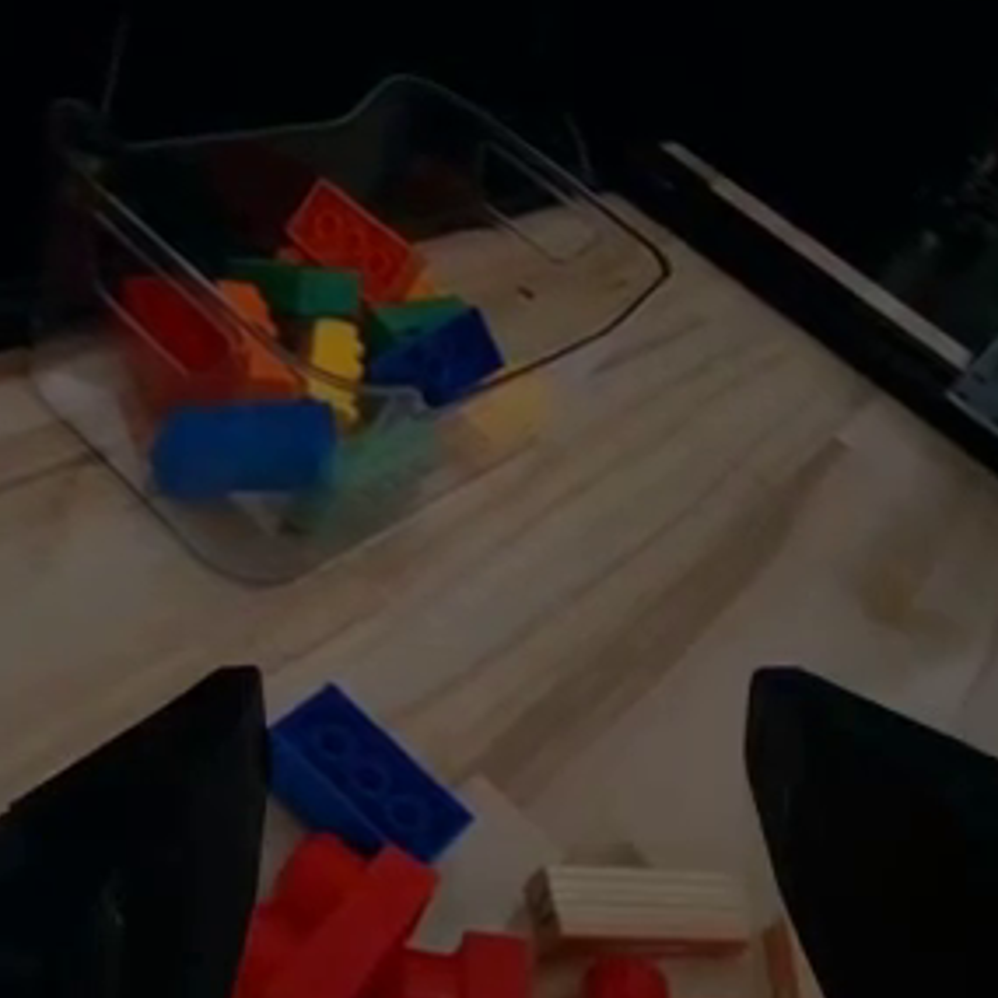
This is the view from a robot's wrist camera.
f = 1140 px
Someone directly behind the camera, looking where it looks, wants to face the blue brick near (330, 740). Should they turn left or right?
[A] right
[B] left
B
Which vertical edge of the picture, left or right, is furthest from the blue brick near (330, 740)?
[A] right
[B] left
A
